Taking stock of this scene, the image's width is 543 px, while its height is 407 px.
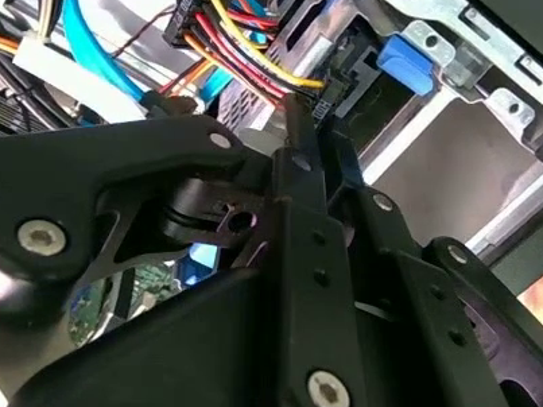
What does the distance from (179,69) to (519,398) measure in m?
0.26

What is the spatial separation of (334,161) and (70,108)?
19.7cm

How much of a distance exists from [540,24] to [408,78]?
0.115ft

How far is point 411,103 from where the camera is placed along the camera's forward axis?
16.2cm

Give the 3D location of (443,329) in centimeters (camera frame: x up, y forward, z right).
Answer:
(-2.0, 8.7, 2.8)

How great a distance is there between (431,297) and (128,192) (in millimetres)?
56

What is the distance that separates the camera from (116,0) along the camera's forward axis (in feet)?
0.93

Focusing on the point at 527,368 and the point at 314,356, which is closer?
the point at 314,356

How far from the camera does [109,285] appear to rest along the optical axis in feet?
1.09

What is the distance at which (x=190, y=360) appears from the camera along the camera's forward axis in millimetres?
70

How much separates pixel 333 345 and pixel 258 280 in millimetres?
19

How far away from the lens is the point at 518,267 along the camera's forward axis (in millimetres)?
175

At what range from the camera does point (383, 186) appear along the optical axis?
0.28 m

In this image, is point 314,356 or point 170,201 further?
point 170,201

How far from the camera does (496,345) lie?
0.349 feet

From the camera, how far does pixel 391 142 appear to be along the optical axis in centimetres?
16.9

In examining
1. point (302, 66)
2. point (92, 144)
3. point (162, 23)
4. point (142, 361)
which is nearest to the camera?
point (142, 361)

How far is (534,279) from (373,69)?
3.52 inches

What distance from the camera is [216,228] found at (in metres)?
0.12

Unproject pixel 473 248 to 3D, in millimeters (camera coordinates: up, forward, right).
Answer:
(-15, 178, 67)

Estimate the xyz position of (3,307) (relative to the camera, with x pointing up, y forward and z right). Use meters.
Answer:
(-0.013, 0.069, -0.034)

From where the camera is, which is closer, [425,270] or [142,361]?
[142,361]

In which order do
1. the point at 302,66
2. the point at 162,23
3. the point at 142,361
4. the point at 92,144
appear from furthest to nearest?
the point at 162,23, the point at 302,66, the point at 92,144, the point at 142,361
